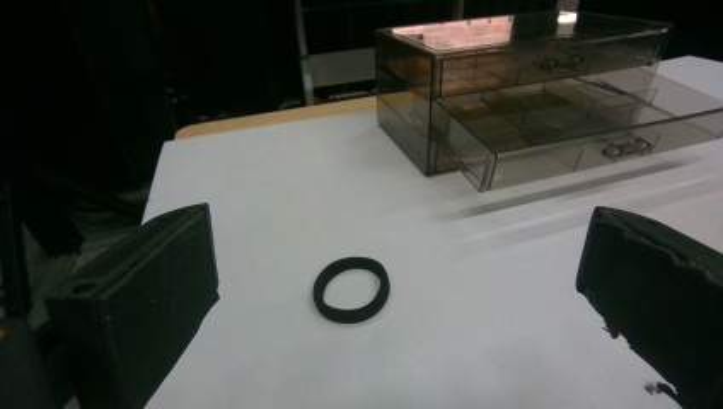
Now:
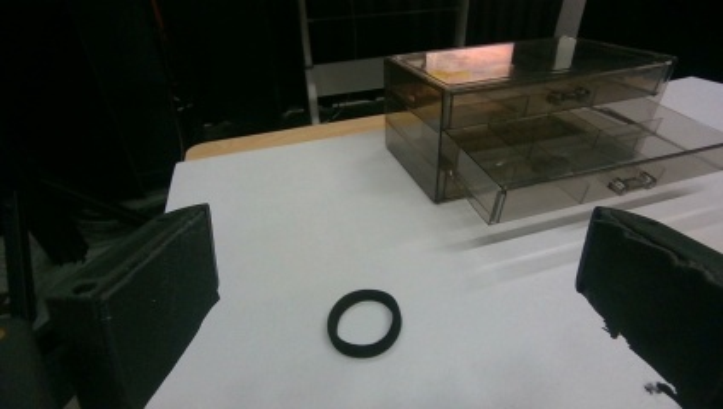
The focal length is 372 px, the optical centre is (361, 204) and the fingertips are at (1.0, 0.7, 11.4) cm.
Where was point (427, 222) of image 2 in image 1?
[418, 194]
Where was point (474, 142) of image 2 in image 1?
[466, 111]
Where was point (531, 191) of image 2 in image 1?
[523, 158]
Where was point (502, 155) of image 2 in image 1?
[494, 125]
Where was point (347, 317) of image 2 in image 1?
[334, 283]
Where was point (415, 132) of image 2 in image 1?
[406, 105]
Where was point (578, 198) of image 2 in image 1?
[572, 165]
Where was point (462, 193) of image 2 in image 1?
[456, 165]
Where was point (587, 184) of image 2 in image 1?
[580, 151]
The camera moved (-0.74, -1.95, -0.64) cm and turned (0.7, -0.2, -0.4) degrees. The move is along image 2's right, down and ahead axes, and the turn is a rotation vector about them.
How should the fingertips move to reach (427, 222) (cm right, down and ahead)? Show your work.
Match in image 1: (418, 194)
Lens distortion: small
Without the rotation = (418, 194) rotated by (-0.7, 0.2, 0.4) degrees = (419, 199)
Parallax in y = 199 − 222 = -23 px
Pixels from centre = 199 − 204 = -5 px
Depth = (focal length × move down − pixels from centre × move ahead) / parallax = (372 × (-1.95) − (-5) × (-0.64)) / (-23) = (-725.4 − 3.2) / (-23) = -728.6 / (-23) = 31.7 cm
Right of the camera = (x − centre x) × depth / focal length = (427 − 361) × 31.7 / 372 = 5.6 cm
Down from the camera = (y − centre y) × depth / focal length = (222 − 204) × 31.7 / 372 = 1.5 cm
Offset = (right, down, depth) − fingertips = (5.6, 1.5, 31.7) − (1.0, 0.7, 11.4) = (4.6, 0.8, 20.3) cm
Would the fingertips close on that exact spot? no
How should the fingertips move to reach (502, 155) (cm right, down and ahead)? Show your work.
Match in image 1: (494, 125)
Lens distortion: small
Without the rotation = (494, 125) rotated by (-0.7, 0.2, 0.4) degrees = (496, 131)
Parallax in y = 131 − 155 = -24 px
Pixels from centre = 131 − 204 = -73 px
Depth = (focal length × move down − pixels from centre × move ahead) / parallax = (372 × (-1.95) − (-73) × (-0.64)) / (-24) = (-725.4 − 46.72) / (-24) = -772.12 / (-24) = 32.2 cm
Right of the camera = (x − centre x) × depth / focal length = (502 − 361) × 32.2 / 372 = 12.2 cm
Down from the camera = (y − centre y) × depth / focal length = (155 − 204) × 32.2 / 372 = -4.2 cm
Offset = (right, down, depth) − fingertips = (12.2, -4.2, 32.2) − (1.0, 0.7, 11.4) = (11.2, -4.9, 20.8) cm
Would the fingertips close on that exact spot? no
